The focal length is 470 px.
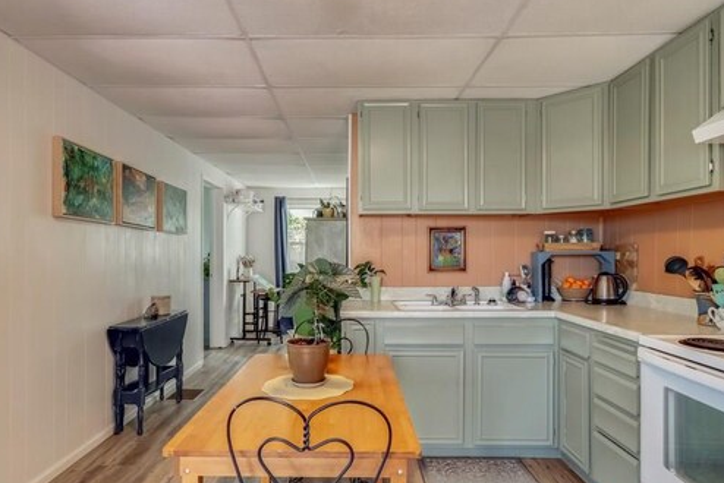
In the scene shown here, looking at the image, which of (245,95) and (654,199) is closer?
(654,199)

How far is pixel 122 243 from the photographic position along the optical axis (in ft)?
11.2

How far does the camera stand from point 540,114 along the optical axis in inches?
126

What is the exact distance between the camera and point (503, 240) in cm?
348

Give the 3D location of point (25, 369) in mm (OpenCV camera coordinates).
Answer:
(-1706, 651, 2361)

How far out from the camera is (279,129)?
3.87 meters

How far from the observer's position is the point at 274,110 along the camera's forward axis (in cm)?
335

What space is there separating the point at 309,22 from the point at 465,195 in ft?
5.28

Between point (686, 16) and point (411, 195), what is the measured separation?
171cm

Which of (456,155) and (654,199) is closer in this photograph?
(654,199)

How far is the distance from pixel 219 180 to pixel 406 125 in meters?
3.27

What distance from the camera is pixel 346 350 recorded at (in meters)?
2.91

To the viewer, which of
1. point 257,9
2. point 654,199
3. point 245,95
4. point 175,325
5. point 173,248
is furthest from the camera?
point 173,248

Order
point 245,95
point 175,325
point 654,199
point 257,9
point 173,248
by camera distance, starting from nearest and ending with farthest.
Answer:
point 257,9 → point 654,199 → point 245,95 → point 175,325 → point 173,248

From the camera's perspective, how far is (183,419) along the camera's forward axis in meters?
3.51

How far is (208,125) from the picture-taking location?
3.76 m

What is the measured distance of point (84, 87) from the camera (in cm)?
293

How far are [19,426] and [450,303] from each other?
2.53 metres

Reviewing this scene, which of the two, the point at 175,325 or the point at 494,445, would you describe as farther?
the point at 175,325

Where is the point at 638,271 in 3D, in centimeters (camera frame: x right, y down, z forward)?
(178, 19, 305)

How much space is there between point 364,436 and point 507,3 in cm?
177

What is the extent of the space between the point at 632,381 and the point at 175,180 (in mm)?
3933

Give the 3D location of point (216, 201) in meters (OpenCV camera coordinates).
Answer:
(-1.88, -0.52, 6.04)
